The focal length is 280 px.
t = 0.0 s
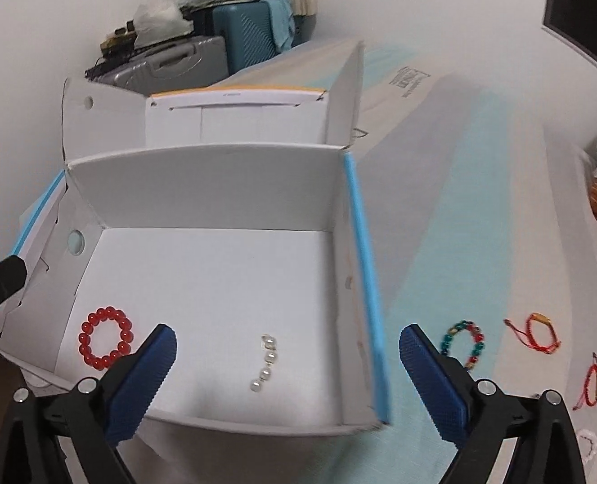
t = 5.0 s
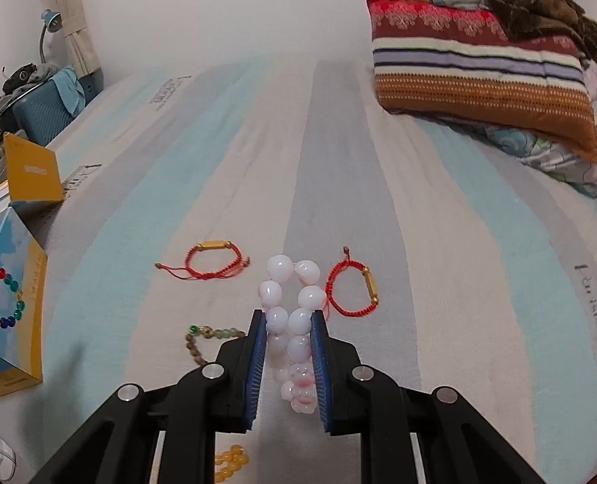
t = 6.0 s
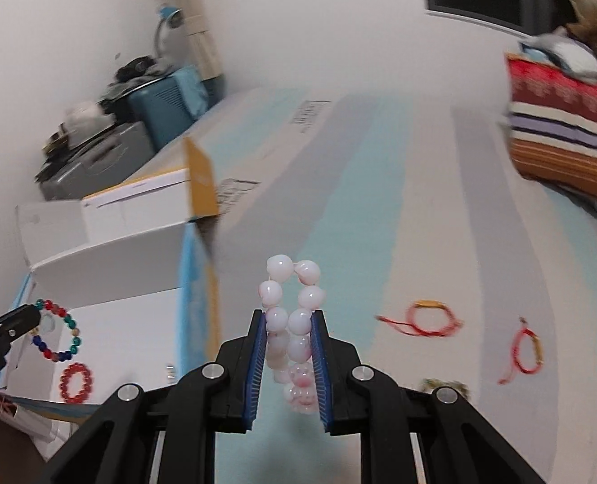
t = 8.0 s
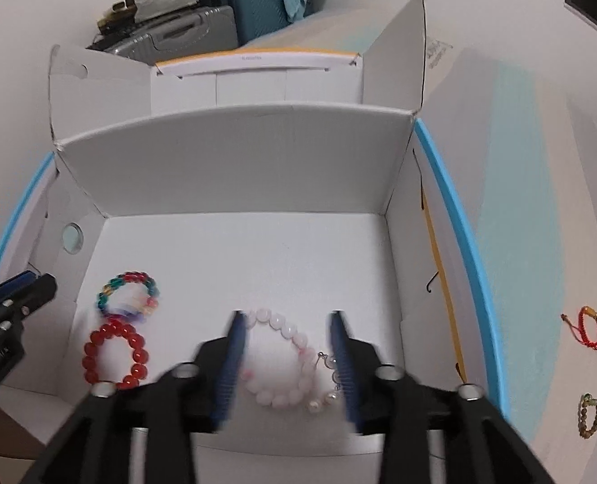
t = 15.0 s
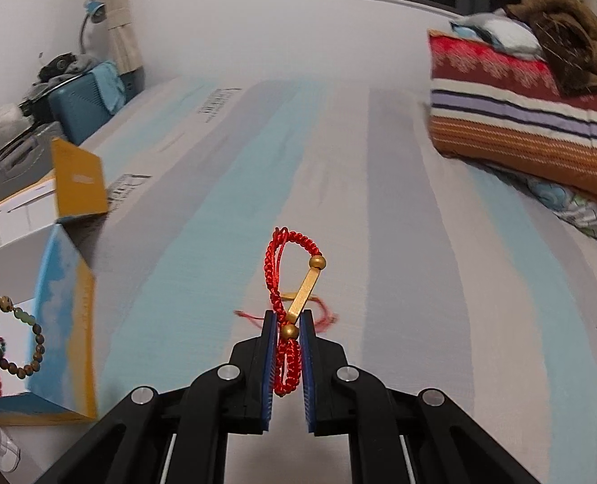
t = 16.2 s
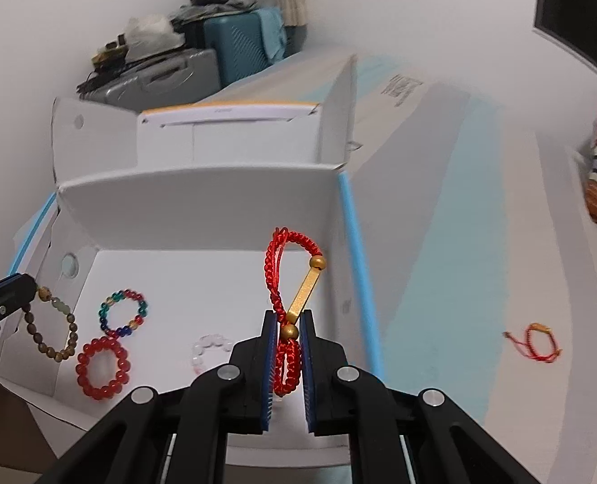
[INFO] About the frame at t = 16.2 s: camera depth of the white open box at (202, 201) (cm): 27.3
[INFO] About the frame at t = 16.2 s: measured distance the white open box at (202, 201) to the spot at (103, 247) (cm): 18.7
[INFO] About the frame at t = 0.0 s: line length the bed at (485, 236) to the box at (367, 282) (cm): 31.2
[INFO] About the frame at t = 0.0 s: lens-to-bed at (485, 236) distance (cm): 35.5
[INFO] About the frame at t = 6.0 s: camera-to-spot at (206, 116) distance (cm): 105.9
